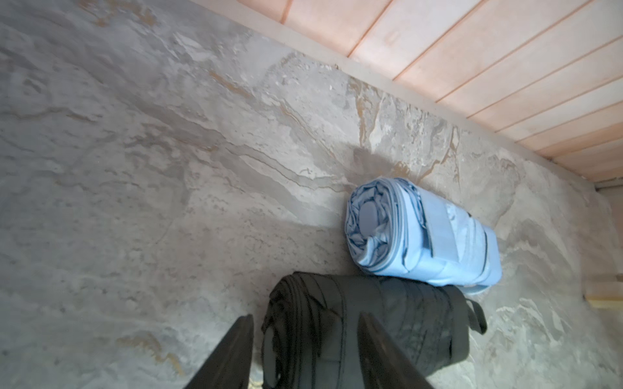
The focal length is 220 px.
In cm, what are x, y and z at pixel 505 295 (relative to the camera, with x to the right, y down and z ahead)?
(22.3, 10.1, 24.3)

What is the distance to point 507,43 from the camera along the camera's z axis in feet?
0.651

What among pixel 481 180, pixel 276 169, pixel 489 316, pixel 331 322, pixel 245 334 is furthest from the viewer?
pixel 481 180

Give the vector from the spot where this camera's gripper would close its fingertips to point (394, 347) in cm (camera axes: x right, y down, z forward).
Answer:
(2.9, -0.5, -2.4)

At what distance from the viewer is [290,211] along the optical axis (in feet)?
0.475

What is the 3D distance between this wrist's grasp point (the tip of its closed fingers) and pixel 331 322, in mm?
13

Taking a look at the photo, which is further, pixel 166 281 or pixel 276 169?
pixel 276 169

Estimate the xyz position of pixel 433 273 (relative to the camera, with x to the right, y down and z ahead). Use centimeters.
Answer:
(8.4, 4.5, 14.3)

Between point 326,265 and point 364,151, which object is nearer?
point 326,265

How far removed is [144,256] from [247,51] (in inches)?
5.32

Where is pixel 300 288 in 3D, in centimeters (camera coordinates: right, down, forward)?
(-0.3, 4.0, 10.5)

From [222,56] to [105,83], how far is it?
0.066 m

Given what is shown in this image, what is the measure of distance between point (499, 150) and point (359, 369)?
335 millimetres

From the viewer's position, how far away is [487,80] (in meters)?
0.238

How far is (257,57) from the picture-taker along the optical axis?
6.06 inches

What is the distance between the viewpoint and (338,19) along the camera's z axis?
0.179 m

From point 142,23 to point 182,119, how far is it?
5.6 centimetres

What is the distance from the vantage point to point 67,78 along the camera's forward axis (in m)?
0.105

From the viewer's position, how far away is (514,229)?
0.278 meters

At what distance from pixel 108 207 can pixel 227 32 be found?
0.408 ft

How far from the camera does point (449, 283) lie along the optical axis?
0.160 m

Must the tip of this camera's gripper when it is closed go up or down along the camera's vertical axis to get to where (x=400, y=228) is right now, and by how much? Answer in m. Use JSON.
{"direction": "up", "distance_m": 0.035}

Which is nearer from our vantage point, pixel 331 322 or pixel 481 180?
pixel 331 322

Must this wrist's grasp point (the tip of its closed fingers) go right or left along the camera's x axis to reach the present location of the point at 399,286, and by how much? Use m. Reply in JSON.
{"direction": "right", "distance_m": 0.057}

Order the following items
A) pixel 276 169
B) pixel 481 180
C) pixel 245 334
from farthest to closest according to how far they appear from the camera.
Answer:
pixel 481 180 > pixel 276 169 > pixel 245 334

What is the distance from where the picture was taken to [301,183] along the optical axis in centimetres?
15.2

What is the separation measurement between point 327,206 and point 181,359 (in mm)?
114
